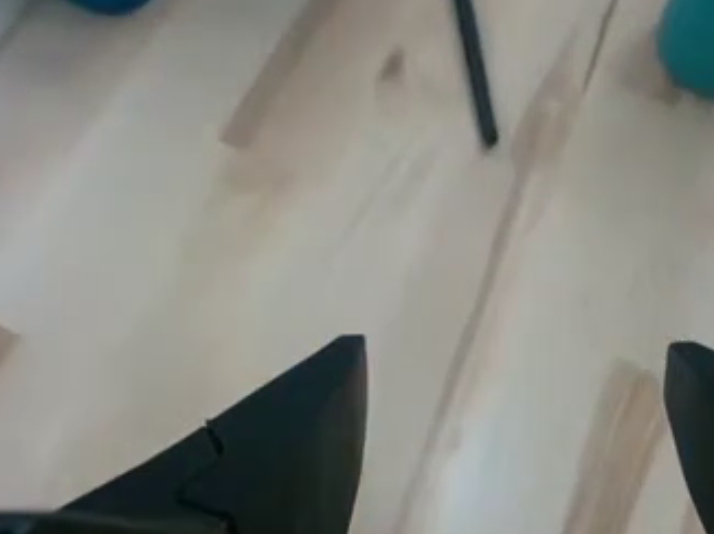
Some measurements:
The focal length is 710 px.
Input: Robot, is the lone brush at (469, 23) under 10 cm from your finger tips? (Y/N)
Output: N
